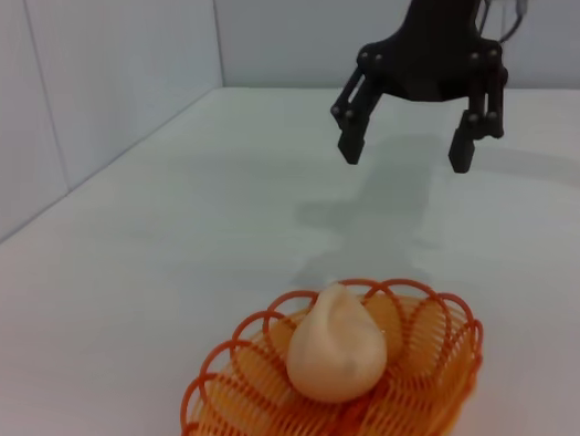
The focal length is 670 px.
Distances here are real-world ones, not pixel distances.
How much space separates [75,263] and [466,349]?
0.321 meters

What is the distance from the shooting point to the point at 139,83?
773mm

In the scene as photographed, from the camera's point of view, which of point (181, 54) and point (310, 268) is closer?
point (310, 268)

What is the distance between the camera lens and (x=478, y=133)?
0.419 meters

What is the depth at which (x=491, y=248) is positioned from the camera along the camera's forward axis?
1.734 feet

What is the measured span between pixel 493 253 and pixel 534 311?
7.7 cm

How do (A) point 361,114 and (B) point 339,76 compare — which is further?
(B) point 339,76

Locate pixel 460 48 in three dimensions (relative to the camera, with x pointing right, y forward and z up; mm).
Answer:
(105, 417, 105)

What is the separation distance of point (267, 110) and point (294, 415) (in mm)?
577

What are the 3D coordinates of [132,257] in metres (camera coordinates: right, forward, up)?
(-0.129, 0.549, -0.032)

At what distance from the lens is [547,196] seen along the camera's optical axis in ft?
1.983

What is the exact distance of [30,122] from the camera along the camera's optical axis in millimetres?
601

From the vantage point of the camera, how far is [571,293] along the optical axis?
1.537 ft

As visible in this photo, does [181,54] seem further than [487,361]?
Yes

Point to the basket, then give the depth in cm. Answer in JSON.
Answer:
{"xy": [429, 379], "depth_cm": 37.2}

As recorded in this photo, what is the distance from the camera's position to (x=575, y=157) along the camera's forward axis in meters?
0.677

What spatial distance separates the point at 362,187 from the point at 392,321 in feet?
0.870

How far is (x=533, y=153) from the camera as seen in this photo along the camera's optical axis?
27.39 inches
